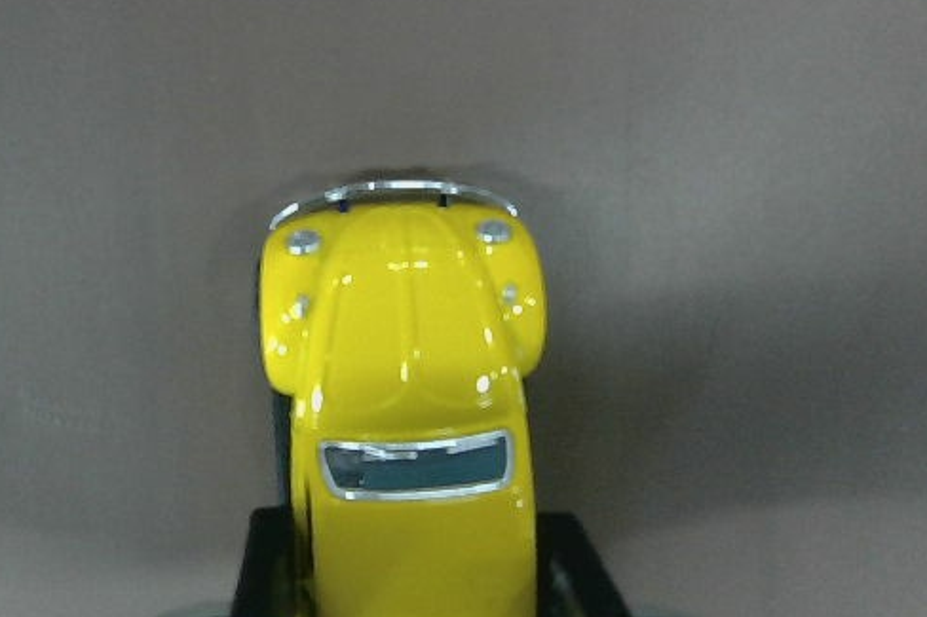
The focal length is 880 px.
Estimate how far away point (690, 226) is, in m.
0.162
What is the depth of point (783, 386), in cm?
16.7
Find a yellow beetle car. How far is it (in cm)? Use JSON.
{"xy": [401, 287], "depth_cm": 13.4}
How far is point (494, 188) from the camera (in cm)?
15.8
